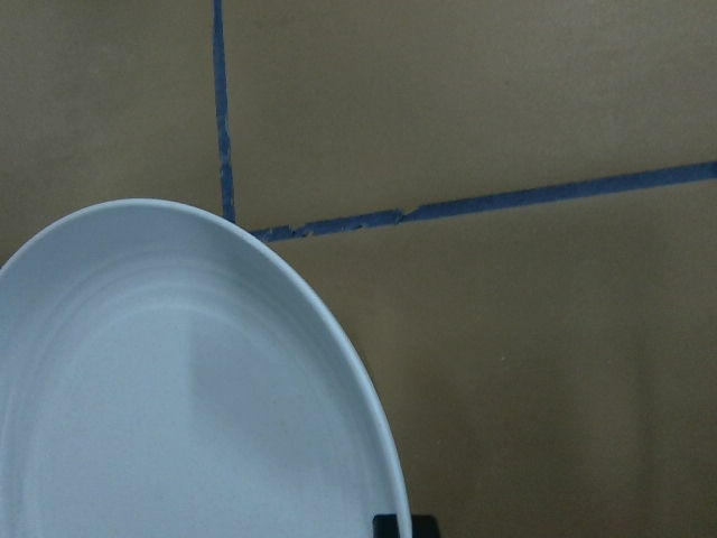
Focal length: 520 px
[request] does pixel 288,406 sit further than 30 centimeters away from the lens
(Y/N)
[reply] N.
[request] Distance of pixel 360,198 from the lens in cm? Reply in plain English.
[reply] The depth is 34.9 centimeters.
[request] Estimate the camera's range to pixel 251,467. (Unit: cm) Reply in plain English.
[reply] Roughly 18.1 centimeters from the viewpoint.
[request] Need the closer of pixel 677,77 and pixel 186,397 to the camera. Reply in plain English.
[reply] That would be pixel 186,397.
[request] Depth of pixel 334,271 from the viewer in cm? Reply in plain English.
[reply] Estimated at 34.9 centimeters.
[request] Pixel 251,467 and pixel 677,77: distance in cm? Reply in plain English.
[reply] 31.0 centimeters
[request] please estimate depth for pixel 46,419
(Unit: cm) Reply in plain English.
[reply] About 21.6 centimeters from the camera.
